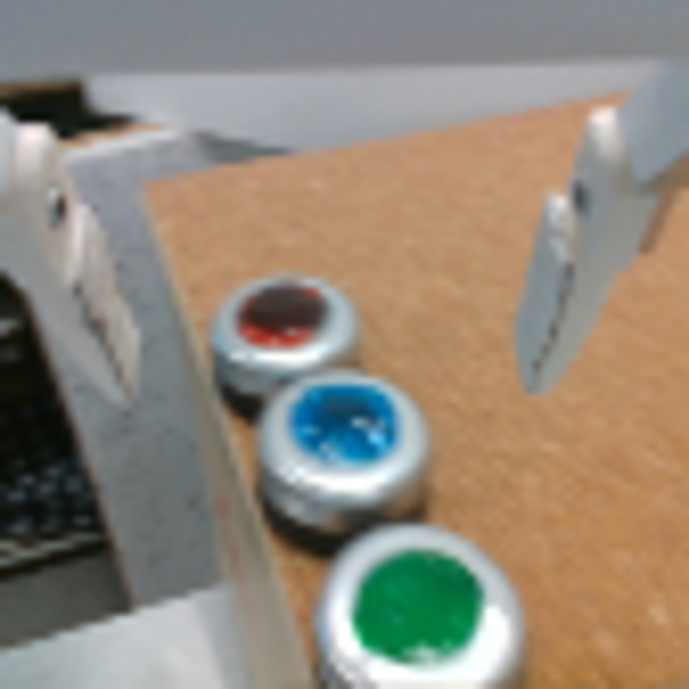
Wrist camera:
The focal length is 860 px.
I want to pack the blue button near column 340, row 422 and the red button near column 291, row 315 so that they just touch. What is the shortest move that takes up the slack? approximately 0.036m
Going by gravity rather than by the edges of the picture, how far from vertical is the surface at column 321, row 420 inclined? approximately 71 degrees
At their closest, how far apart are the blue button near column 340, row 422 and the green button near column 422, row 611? approximately 0.042m
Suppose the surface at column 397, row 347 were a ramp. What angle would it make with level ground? approximately 0 degrees
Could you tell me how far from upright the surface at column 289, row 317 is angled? approximately 87 degrees
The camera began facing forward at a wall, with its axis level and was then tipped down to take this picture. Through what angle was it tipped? approximately 41 degrees
